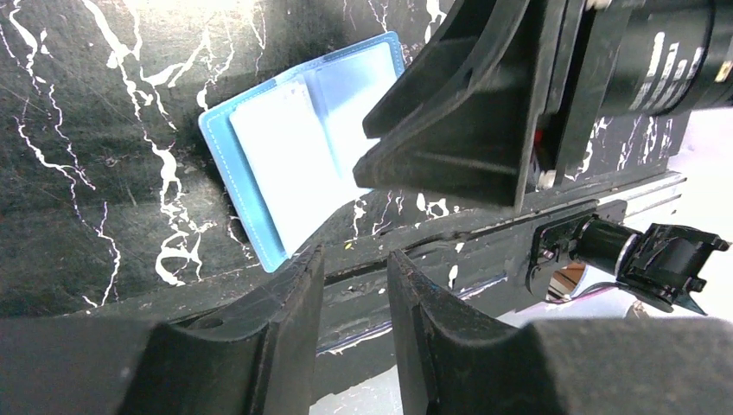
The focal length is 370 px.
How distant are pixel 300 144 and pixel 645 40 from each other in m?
0.175

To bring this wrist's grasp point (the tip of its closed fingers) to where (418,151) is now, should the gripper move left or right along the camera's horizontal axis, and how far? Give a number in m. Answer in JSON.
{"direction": "right", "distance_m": 0.031}

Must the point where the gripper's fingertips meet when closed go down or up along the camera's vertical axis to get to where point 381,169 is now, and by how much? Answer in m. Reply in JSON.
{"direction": "up", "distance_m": 0.040}

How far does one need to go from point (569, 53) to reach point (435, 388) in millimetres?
120

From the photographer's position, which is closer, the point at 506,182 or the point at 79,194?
the point at 506,182

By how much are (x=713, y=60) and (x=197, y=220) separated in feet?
0.839

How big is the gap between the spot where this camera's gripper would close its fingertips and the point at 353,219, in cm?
14.9

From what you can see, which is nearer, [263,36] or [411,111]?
[411,111]

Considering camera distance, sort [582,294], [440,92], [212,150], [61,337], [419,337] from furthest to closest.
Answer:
[582,294]
[212,150]
[440,92]
[419,337]
[61,337]

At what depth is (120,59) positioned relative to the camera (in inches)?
7.42

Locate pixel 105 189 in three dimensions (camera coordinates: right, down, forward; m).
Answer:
(-0.140, -0.012, 0.203)

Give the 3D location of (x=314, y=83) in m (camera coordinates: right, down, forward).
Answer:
(-0.029, -0.081, 0.237)

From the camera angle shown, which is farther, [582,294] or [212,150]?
[582,294]

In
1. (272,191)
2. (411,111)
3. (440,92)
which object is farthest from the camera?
(272,191)

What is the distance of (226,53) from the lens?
8.38 inches

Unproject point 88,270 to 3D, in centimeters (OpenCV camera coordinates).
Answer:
(-15.5, 3.4, 21.2)

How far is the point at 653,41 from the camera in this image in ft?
0.422

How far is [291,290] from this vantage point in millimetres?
98

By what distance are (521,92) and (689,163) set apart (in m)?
0.668

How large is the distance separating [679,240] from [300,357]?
464mm

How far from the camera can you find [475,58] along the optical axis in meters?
0.144

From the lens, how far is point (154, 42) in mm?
194

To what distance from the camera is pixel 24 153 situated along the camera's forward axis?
181 millimetres

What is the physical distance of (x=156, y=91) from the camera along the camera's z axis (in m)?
0.201

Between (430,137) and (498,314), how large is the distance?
1.150ft

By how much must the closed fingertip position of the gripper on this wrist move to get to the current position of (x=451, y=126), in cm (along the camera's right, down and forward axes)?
(4.4, -5.6, 2.0)

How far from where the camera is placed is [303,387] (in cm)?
10.8
